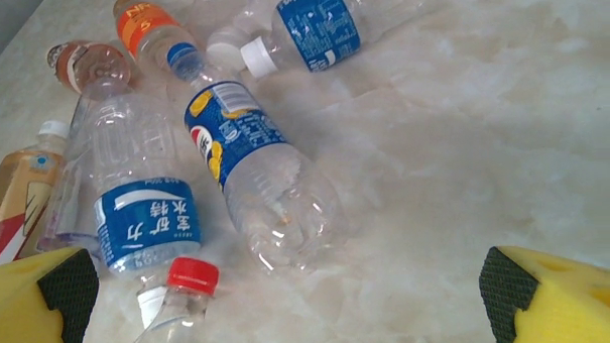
Input: If the blue-labelled bottle near <285, 211> were in the middle of the frame, which direction, right or left, would the camera turn to put the glossy red cap near <192, 273> there instead?
Output: left
Input: In a Ken Burns effect going from the blue-labelled bottle near <285, 211> to the glossy red cap near <192, 273>, does the view drift left or right?
Output: left
